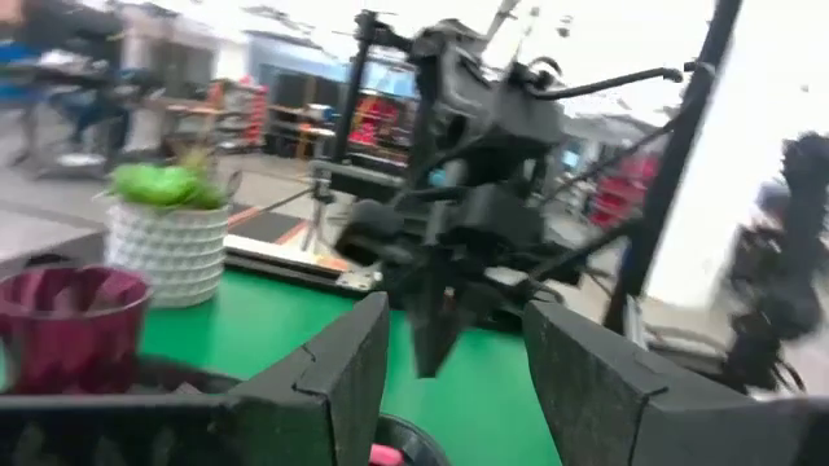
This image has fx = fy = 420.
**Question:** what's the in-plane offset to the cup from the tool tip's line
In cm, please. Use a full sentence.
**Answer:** The gripper is lined up with the cup once it moves 25.7 cm left and 12.2 cm down.

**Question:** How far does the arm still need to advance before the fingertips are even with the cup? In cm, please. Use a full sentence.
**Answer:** The fingertips would draw level with the cup after a forward move of 15.5 cm.

